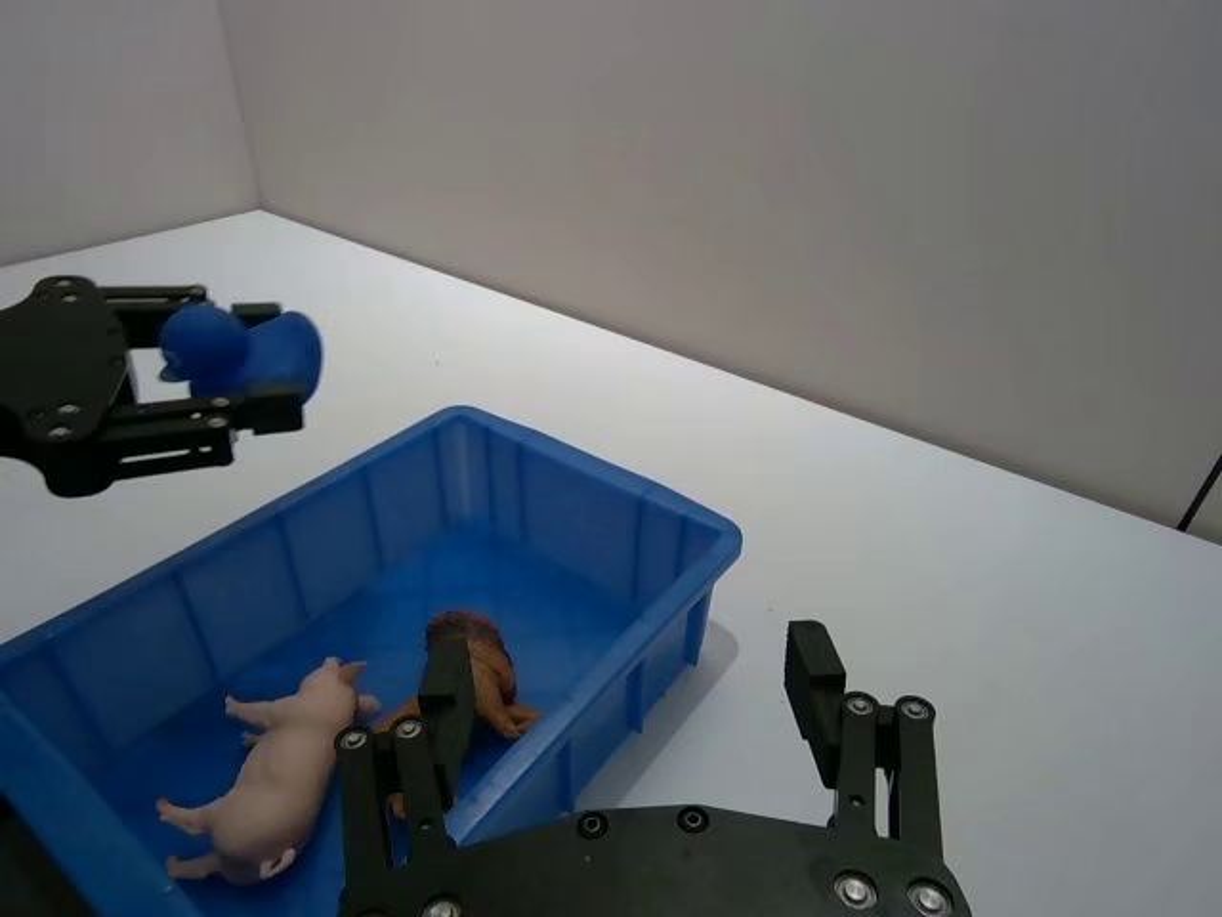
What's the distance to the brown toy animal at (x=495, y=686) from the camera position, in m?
approx. 0.305 m
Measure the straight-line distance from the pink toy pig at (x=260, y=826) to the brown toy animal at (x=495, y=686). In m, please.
approx. 0.095 m
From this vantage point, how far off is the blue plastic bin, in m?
approx. 0.392 m
